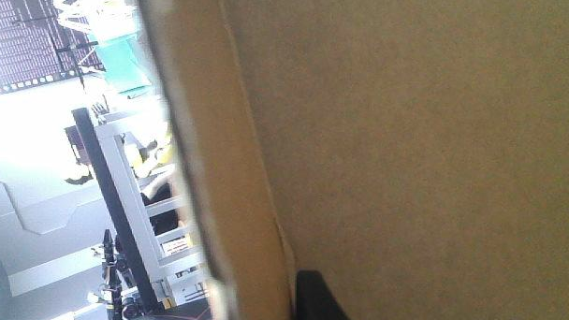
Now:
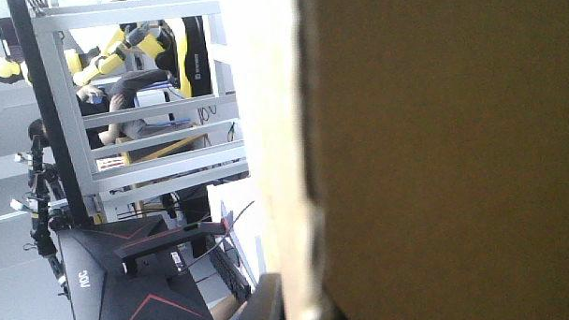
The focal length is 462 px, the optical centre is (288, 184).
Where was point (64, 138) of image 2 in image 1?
[130, 228]
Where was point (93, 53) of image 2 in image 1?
[151, 146]
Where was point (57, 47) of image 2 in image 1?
[118, 148]
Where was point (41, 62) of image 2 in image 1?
[105, 163]
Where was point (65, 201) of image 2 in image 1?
[135, 289]
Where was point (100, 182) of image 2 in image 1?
[167, 267]
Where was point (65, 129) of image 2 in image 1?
[131, 220]
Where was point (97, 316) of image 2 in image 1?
out of view
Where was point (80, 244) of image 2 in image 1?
out of view
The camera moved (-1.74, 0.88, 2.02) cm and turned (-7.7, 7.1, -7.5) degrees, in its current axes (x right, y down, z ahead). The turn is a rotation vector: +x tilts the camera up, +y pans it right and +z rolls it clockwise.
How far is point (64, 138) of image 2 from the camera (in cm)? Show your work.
Same point in image 1: (130, 228)
Lens distortion: small
With the camera's turn undone = (130, 228) rotated by (7.7, -7.1, 7.5) degrees = (63, 141)
Shift in y = 141 − 138 = 3 px, too small to triangulate
Estimated depth ≈ 165.5 cm
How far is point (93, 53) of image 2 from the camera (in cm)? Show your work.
Same point in image 1: (151, 146)
Lens distortion: small
With the camera's turn undone = (151, 146) rotated by (7.7, -7.1, 7.5) degrees = (93, 56)
Shift in y = 56 − 53 = 3 px, too small to triangulate
Estimated depth ≈ 339.5 cm
